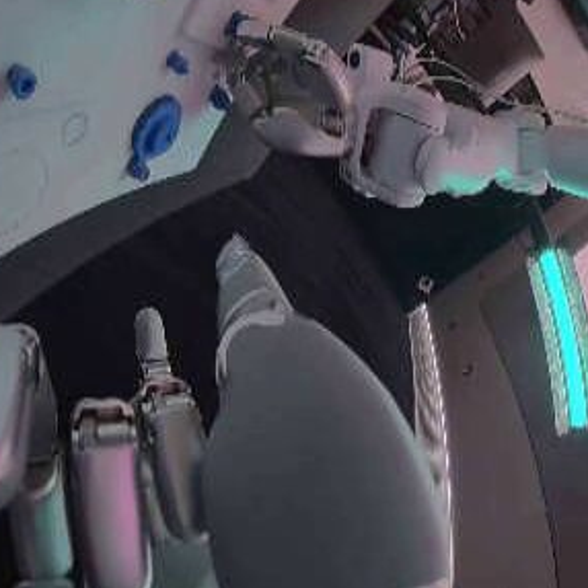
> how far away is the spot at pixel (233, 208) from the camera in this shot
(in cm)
126.7 cm
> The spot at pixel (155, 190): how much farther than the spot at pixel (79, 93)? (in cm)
22.0 cm
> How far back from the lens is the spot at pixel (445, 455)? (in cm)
154.5 cm
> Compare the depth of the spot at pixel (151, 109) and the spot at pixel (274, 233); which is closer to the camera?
the spot at pixel (151, 109)
